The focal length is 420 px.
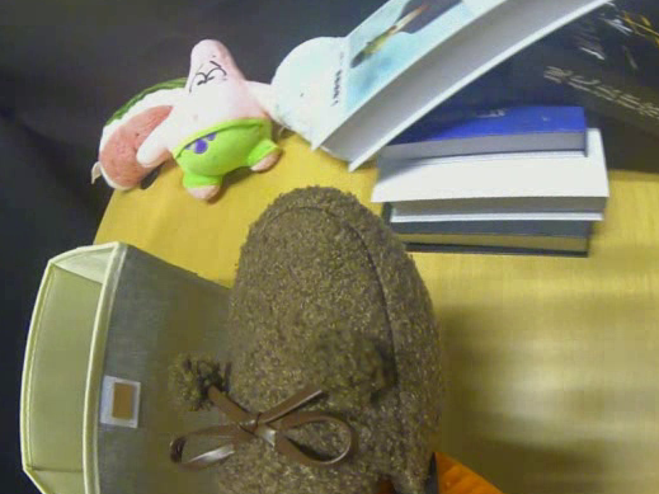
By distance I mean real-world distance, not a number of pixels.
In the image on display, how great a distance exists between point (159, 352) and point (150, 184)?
49.9 centimetres

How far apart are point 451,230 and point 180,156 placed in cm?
36.9

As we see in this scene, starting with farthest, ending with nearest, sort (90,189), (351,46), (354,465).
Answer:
(90,189), (351,46), (354,465)

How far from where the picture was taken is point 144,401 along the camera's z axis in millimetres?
288

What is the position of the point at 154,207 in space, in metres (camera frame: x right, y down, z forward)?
(-0.300, -0.083, 0.666)

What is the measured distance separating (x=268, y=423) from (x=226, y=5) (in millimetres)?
714

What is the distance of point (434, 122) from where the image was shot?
27.9cm

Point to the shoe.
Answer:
(332, 354)

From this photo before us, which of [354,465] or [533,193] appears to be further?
[533,193]

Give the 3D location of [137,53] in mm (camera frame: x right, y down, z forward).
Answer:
(-394, -437, 671)

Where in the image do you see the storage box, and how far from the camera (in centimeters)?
(95,394), 25.3 centimeters

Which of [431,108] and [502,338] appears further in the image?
[502,338]

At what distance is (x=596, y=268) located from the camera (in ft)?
0.889

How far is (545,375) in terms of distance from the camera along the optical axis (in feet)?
0.842

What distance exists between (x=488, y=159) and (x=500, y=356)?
0.554 feet

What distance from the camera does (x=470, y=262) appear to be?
0.330 meters

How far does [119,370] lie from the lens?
0.911ft

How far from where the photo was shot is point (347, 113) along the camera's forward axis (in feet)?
0.835

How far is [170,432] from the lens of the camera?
301mm
